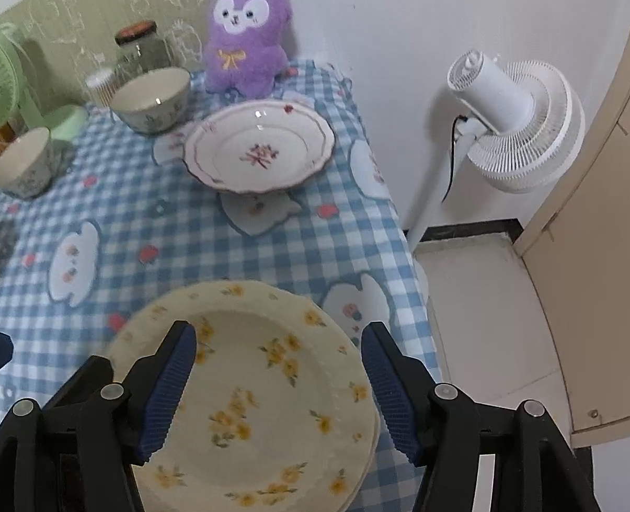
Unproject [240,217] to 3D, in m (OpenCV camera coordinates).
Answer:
(-0.077, -0.040, 0.329)

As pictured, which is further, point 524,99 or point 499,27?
point 499,27

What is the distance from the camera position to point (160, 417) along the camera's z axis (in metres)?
0.07

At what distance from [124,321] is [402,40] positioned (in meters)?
0.66

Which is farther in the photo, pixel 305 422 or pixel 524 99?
pixel 524 99

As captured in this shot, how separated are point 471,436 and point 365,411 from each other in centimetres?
15.0

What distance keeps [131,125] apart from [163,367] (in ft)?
1.34

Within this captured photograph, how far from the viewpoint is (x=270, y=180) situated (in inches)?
13.86

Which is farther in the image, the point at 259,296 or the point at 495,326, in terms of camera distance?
the point at 495,326

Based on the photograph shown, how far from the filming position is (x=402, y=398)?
80 millimetres

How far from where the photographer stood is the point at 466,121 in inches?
20.67

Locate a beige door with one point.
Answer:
(620, 201)

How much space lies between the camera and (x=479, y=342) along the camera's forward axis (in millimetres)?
1005

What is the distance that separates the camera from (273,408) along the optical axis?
22.0 centimetres

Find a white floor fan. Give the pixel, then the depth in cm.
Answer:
(511, 117), 45.9 cm

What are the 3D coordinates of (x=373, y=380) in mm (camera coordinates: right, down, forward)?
(21, 43, 105)

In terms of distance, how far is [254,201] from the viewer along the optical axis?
34.3cm

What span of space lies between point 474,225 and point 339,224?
1.03 metres

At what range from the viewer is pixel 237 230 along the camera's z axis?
0.32 m
